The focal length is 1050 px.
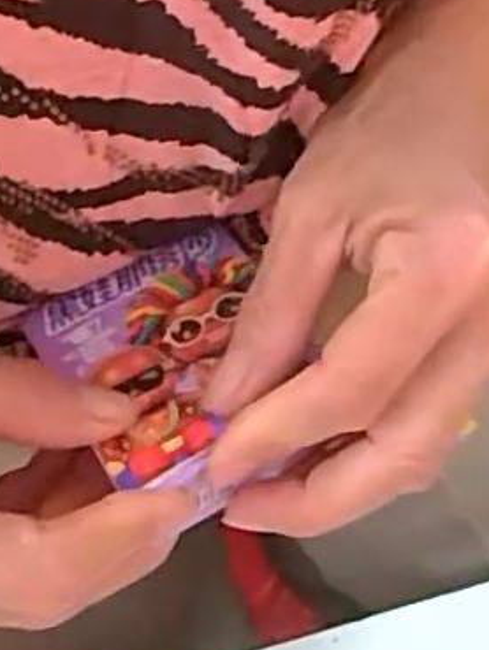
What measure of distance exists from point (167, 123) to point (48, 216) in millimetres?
39

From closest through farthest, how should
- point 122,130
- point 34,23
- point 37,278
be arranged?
point 34,23, point 122,130, point 37,278

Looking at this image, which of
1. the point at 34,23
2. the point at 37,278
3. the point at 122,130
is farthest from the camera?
the point at 37,278

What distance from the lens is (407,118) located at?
253mm

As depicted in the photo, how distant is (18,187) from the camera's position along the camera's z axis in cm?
26.0

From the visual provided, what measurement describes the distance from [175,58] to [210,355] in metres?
0.08

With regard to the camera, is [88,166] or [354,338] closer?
[354,338]

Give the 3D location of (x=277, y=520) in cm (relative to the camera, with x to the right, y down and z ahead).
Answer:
(0.8, 4.9, 25.8)

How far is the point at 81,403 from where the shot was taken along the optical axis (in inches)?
10.44

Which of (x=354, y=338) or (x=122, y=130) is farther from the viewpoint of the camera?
(x=122, y=130)

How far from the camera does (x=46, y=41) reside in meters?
0.23

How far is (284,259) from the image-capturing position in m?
0.26

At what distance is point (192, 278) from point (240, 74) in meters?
0.07

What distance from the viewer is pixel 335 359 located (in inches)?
9.37

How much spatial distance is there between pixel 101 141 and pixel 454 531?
0.27 metres

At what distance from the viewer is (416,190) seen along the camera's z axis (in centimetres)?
24.2

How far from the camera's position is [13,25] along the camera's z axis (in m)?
0.23

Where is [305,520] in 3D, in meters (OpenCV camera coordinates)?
(0.015, 0.048, 0.255)

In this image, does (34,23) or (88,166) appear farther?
(88,166)

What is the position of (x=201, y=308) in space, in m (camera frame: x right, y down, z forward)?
(-0.012, -0.005, 0.295)

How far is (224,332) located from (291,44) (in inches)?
3.29

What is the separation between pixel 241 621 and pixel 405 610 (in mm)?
184

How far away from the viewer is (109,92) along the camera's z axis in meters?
0.25
